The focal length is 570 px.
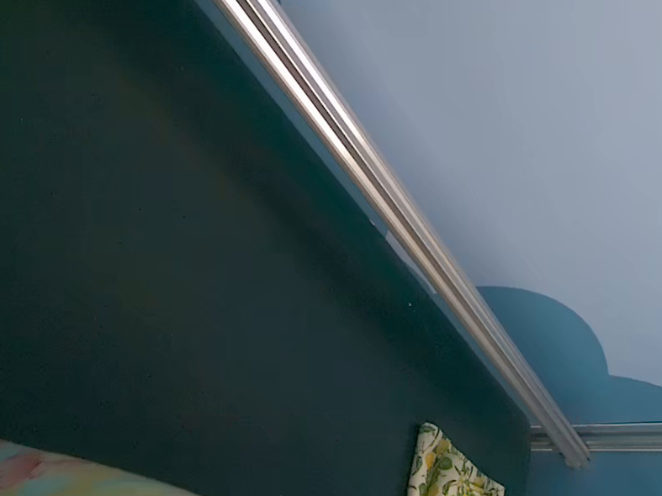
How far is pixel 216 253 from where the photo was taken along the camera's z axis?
1.685ft

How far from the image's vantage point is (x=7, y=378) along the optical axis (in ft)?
1.26

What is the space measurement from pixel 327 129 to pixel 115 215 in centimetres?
19.9

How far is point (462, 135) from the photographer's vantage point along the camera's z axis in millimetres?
561

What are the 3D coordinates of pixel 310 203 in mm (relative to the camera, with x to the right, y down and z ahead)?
(-17, -40, 610)

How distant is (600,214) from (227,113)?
0.39 meters

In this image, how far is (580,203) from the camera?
1.865 feet

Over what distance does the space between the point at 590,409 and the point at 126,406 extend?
30.09 inches

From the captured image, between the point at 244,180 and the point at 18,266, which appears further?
the point at 244,180

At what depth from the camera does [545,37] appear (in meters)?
0.45

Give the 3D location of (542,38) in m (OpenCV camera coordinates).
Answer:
(0.177, -0.162, 0.455)

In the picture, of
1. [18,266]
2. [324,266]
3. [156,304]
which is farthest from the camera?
[324,266]

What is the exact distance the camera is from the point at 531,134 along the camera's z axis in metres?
0.53

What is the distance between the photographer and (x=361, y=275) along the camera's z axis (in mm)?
654

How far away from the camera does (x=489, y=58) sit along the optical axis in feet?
1.60

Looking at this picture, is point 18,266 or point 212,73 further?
point 212,73

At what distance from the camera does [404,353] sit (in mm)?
694

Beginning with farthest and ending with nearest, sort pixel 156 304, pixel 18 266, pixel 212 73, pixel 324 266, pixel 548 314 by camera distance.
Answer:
pixel 548 314 → pixel 324 266 → pixel 212 73 → pixel 156 304 → pixel 18 266

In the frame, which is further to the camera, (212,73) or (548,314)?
(548,314)

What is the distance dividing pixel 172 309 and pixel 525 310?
48.1cm

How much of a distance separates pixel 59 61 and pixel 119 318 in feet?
0.57

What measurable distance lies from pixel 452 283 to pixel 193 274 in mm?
307

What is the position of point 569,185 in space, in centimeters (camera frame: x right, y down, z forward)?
(25.1, -6.0, 55.9)
